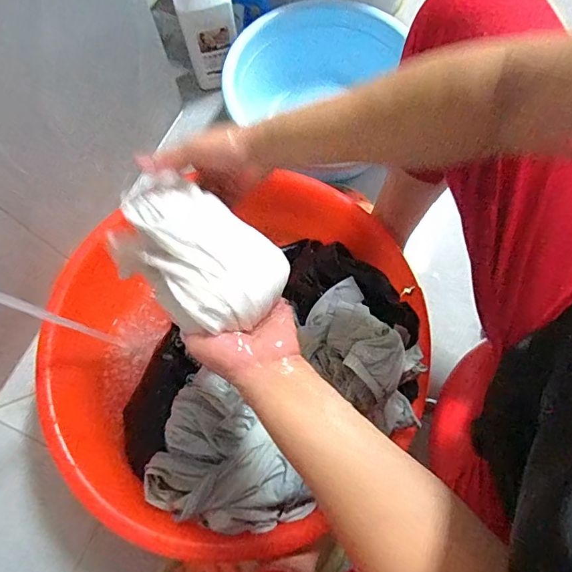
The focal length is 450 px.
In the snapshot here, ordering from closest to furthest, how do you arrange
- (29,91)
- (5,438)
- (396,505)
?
(396,505), (29,91), (5,438)

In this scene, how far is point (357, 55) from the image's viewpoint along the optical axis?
843 millimetres

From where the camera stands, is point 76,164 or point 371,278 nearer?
point 371,278

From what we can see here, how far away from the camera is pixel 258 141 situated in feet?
1.352

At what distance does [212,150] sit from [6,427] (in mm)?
599

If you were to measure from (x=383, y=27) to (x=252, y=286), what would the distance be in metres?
0.661

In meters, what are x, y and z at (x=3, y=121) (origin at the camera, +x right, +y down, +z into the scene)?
(-0.348, -0.203, 0.549)

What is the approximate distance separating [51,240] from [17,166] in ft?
0.493

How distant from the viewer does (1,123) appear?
548 millimetres

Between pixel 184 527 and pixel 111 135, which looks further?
pixel 111 135

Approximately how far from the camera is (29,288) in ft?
2.345

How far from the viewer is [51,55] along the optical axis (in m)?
0.591

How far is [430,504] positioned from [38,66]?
66.3 cm

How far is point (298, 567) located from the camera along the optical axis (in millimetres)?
537

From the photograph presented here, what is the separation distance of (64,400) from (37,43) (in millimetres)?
465

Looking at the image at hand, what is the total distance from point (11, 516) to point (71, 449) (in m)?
0.221

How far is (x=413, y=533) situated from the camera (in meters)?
0.299

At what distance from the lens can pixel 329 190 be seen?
667 mm

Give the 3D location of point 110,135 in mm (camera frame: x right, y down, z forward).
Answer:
(-297, -257, 753)

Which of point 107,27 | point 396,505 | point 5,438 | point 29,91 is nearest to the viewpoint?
point 396,505

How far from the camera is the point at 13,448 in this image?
0.723 m

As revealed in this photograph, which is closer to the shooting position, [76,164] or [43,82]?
[43,82]

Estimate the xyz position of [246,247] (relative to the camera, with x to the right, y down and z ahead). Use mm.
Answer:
(-35, -35, 399)
